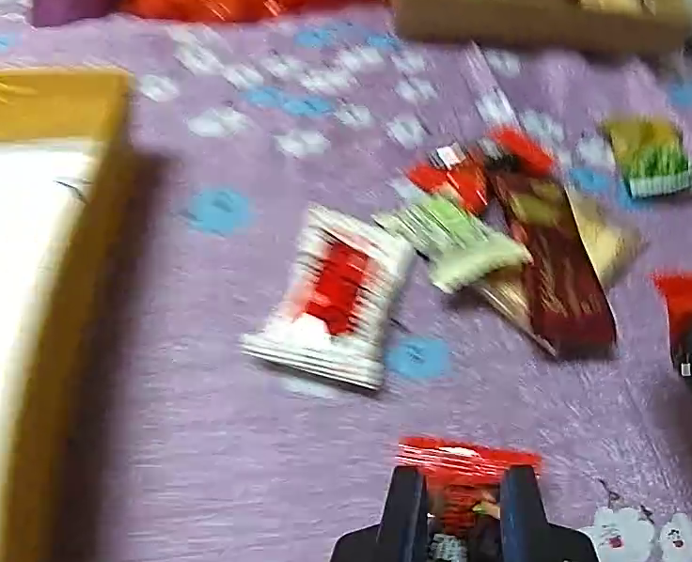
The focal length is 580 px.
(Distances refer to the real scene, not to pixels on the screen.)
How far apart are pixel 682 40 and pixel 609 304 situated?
26.1cm

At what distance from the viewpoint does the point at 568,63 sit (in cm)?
33.1

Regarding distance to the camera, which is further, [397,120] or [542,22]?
[542,22]

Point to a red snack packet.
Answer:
(458,543)

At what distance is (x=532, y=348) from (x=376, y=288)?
59 mm

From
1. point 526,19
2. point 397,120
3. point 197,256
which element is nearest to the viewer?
point 197,256

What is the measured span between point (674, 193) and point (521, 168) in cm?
9.7

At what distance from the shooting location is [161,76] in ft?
0.952

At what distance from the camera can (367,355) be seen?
0.177 metres

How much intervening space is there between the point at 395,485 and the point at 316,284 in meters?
0.088

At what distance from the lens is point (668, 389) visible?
18.5 centimetres

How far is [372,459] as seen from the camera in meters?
0.163

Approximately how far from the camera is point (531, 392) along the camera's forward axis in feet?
0.597

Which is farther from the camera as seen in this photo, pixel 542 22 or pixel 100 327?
pixel 542 22

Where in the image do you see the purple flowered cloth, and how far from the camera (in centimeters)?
[264,466], 15.9 centimeters

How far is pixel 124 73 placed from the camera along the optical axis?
0.215m

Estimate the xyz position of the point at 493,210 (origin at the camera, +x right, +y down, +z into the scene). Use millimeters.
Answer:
(58, -29, 227)

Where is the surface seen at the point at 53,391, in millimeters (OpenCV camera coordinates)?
(-82, 28, 143)

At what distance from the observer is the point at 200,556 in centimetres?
13.9
